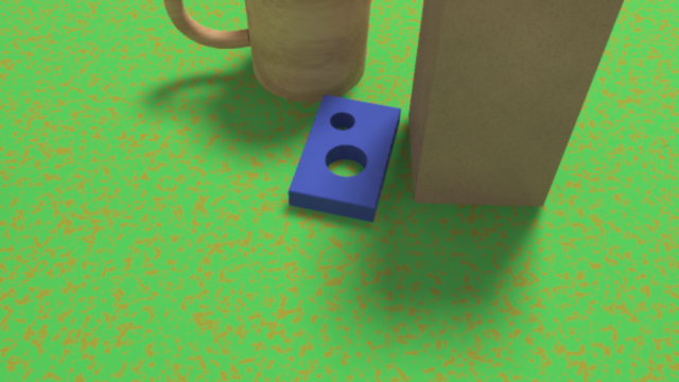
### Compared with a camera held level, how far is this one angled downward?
approx. 51 degrees

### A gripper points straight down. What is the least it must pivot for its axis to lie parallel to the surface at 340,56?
approx. 1 degree

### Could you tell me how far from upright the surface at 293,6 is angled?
approx. 1 degree

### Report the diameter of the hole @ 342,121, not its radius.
approx. 14 millimeters

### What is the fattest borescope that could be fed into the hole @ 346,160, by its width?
approx. 22 millimeters

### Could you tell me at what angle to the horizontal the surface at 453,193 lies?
approx. 90 degrees

